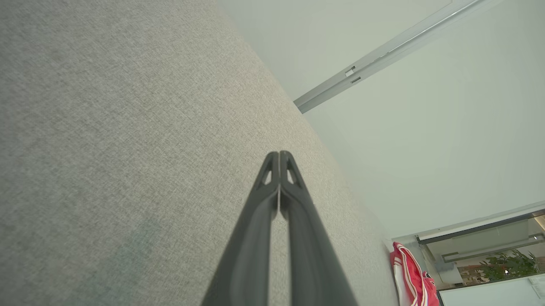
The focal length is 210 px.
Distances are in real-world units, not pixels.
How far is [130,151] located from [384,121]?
82.0 cm

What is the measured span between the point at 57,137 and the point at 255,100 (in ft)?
0.725

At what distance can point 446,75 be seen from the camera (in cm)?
63.4

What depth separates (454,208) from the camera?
3.130ft

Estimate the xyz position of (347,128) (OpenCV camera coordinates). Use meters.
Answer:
(0.298, -0.067, 0.819)

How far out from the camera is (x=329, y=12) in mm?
592

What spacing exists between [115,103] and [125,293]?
12.6 centimetres

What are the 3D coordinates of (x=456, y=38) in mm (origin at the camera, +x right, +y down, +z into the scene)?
(530, -308, 570)

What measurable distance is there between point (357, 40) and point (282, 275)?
0.663 meters

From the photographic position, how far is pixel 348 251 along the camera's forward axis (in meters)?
0.330

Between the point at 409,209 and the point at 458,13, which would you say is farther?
the point at 409,209

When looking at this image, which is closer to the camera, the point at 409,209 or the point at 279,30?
the point at 279,30

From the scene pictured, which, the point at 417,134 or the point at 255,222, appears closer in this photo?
the point at 255,222

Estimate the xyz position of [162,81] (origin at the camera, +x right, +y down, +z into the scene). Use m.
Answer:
(-0.101, -0.059, 0.187)

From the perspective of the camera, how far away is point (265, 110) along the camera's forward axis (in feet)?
1.029

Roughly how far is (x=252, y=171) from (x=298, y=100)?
59.3 centimetres

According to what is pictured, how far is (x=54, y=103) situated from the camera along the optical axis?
12.1cm

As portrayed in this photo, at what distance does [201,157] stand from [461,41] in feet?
2.580

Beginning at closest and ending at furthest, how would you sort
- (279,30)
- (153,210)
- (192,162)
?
(153,210)
(192,162)
(279,30)

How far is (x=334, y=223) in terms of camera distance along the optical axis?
33.2 cm

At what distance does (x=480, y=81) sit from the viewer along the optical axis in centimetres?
62.3

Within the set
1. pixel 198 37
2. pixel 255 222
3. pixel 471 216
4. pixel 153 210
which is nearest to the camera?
pixel 255 222

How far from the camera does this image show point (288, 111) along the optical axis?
1.259ft
